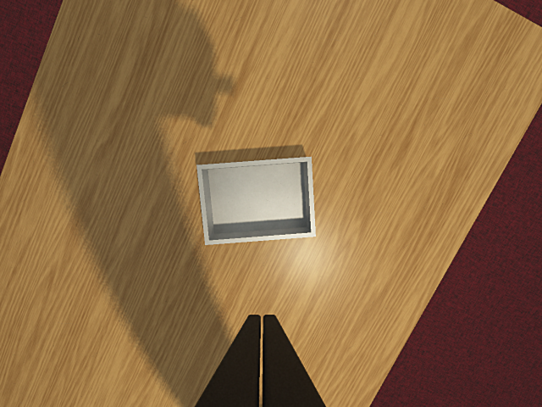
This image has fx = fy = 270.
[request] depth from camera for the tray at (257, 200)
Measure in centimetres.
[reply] About 36.5 cm.
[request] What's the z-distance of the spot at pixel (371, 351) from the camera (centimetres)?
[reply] About 39.8 cm.
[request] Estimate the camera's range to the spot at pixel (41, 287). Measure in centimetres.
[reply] About 37.8 cm.
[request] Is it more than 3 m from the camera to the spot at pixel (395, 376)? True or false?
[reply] False.
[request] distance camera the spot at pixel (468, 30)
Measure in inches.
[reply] About 13.6 in.
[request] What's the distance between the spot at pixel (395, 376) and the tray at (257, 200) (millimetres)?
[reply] About 1459 mm.
